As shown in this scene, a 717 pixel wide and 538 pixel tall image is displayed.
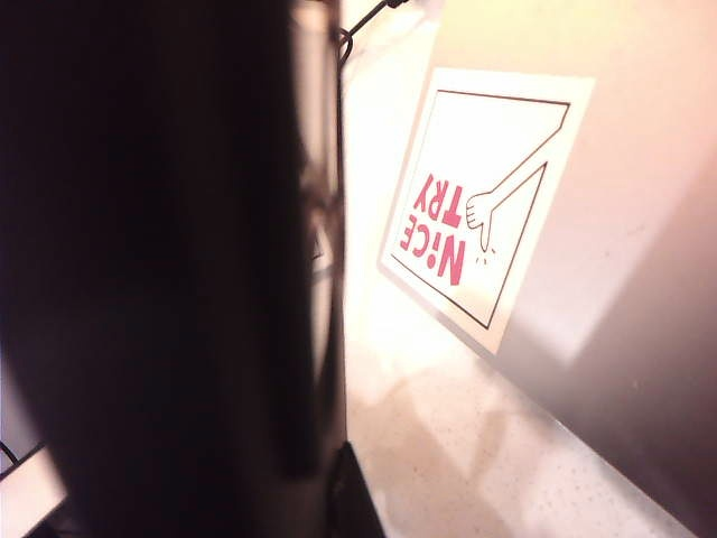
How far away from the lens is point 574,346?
14.4 centimetres

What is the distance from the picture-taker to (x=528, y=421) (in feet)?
0.605

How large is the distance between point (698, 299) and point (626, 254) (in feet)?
0.070

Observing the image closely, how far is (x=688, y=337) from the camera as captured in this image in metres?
0.117

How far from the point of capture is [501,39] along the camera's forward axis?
18.5cm

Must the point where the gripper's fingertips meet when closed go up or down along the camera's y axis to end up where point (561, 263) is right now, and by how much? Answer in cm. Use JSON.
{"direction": "up", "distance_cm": 3.8}

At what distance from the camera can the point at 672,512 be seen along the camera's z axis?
0.380 ft

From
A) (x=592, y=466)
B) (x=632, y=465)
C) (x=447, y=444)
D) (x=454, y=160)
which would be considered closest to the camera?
(x=632, y=465)

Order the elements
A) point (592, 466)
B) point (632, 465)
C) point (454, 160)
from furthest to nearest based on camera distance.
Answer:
point (454, 160) → point (592, 466) → point (632, 465)

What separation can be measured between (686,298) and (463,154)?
0.102 meters

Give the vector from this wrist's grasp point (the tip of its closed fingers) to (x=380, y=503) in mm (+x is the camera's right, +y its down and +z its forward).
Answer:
(17, 89, 176)

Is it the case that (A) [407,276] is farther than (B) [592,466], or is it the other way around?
(A) [407,276]

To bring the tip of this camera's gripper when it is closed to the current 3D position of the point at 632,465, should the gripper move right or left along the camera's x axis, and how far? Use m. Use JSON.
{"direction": "right", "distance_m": 0.075}

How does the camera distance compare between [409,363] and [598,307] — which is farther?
[409,363]

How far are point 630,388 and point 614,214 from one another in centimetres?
4.5

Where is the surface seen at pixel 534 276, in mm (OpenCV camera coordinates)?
(53, 3, 160)

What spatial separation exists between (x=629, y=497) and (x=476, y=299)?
0.244 ft

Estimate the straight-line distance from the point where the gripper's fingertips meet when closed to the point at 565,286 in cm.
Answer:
9.1

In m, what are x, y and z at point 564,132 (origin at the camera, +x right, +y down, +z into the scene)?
(0.060, -0.041, 0.155)

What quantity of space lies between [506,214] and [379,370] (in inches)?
5.49

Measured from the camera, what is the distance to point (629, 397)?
128mm

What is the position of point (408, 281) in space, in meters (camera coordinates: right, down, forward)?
(0.019, 0.006, 0.224)

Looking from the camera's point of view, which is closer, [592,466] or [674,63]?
[674,63]

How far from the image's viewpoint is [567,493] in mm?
167

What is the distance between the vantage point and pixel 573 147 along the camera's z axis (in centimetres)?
15.1

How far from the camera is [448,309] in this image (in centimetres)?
19.7

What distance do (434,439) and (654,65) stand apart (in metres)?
0.171
